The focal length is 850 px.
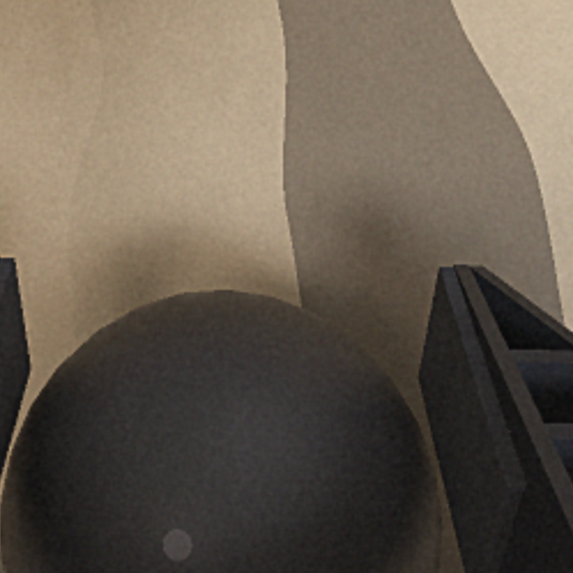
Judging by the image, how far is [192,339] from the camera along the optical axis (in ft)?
0.287

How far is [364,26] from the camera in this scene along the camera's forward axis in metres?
0.132

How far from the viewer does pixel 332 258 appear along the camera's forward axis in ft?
0.422

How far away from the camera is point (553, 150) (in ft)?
0.419

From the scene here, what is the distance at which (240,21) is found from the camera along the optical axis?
0.134m

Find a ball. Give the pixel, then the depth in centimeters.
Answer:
(219, 530), 7.8 centimeters
